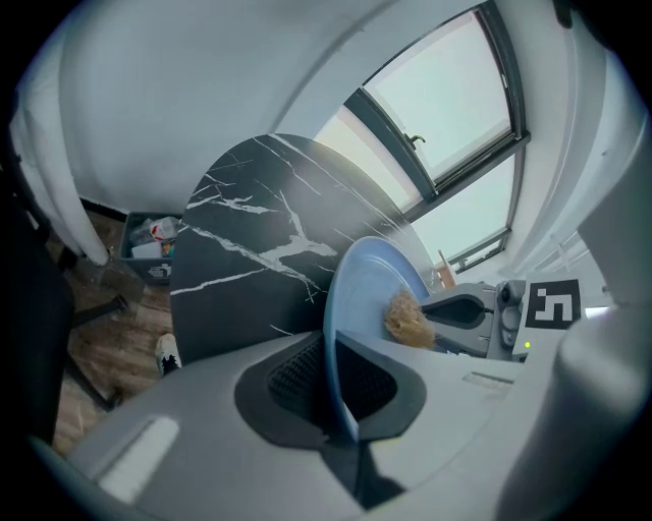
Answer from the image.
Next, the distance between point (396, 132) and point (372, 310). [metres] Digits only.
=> 0.822
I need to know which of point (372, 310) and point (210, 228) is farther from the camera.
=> point (372, 310)
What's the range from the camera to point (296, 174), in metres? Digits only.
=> 0.203
